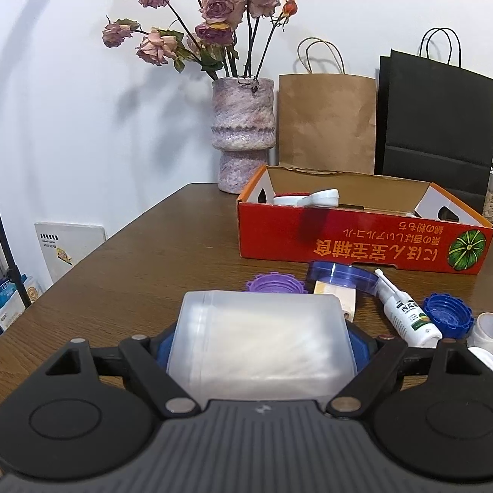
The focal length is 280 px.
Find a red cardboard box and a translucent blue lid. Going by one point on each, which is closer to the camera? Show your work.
Red cardboard box: at (372, 226), depth ≈ 28.9 cm
Translucent blue lid: at (330, 272), depth ≈ 22.2 cm
Comparison: 22.2 < 28.9
Answer: translucent blue lid
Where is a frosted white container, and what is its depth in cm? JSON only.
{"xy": [239, 346], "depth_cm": 10.1}
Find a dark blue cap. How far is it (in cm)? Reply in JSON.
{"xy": [448, 312], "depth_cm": 22.0}
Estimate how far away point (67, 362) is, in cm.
7.3
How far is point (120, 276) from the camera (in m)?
0.293
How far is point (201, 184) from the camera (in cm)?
64.8
